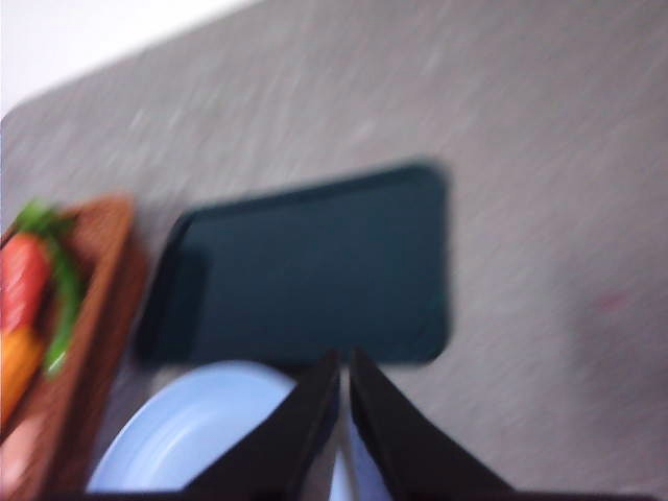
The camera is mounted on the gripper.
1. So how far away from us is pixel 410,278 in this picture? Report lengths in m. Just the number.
0.315
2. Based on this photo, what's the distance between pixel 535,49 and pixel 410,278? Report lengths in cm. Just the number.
22.0
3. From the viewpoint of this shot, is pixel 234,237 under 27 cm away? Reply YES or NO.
NO.
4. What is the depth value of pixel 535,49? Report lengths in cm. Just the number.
38.0
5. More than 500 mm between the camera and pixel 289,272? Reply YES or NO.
NO.
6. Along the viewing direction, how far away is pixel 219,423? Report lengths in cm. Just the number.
31.6
